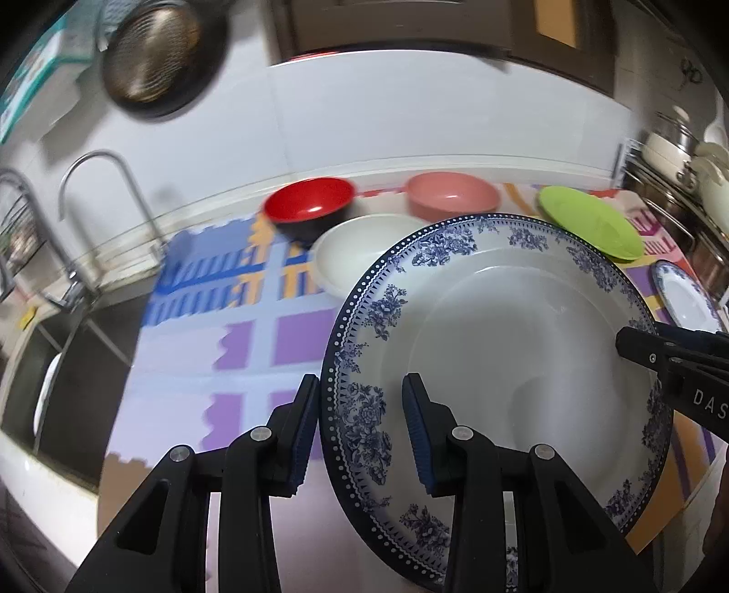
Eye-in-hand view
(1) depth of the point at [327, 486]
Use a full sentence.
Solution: In this image, the depth of the point at [327, 486] is roughly 7 inches.
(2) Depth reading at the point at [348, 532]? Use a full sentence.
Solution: Along the camera's viewing axis, the point at [348, 532] is 6 inches out.
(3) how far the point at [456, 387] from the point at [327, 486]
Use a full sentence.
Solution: The straight-line distance between the point at [456, 387] and the point at [327, 486] is 5 inches.
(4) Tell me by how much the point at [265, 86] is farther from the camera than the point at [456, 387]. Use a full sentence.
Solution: The camera's distance to the point at [265, 86] is greater than its distance to the point at [456, 387] by 6 inches.
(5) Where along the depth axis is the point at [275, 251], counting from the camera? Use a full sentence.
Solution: The point at [275, 251] appears at a camera distance of 14 inches.
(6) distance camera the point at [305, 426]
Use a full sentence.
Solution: In camera coordinates, the point at [305, 426] has a depth of 3 inches.
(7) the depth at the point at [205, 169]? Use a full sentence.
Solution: The distance from the camera to the point at [205, 169] is 14 inches.
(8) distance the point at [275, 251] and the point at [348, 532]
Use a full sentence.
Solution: The point at [275, 251] and the point at [348, 532] sit about 13 inches from each other.
